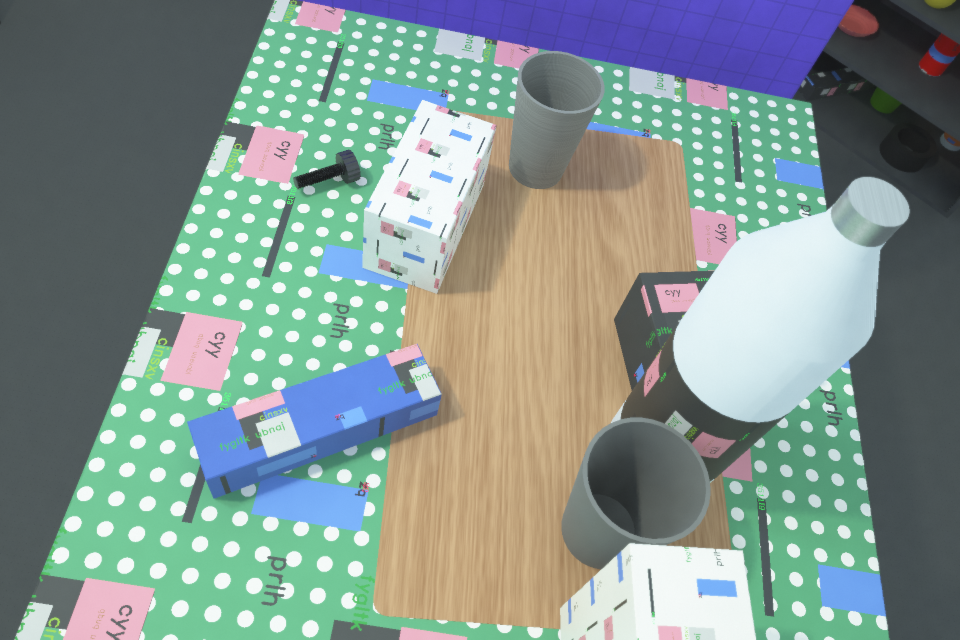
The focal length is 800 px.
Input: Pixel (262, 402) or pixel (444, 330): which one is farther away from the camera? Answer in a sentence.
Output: In this photo, of pixel (262, 402) and pixel (444, 330), the more distant one is pixel (444, 330).
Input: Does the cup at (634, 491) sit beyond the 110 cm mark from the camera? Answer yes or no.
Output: No.
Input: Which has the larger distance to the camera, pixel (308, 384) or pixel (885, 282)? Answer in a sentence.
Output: Ranking pixel (308, 384) and pixel (885, 282) by depth, the farther comes out as pixel (885, 282).
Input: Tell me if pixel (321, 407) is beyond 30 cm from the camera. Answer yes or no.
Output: Yes.
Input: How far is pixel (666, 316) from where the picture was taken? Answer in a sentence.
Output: Seen from the camera, pixel (666, 316) lies at a depth of 61.8 cm.
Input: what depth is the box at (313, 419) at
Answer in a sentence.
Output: Judging by eye, the box at (313, 419) is 56.9 cm from the camera.
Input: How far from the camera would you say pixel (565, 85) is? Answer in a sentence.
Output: Pixel (565, 85) is at a depth of 72.7 cm.
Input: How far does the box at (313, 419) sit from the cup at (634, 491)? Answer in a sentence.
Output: The distance of the cup at (634, 491) from the box at (313, 419) is about 23.9 cm.
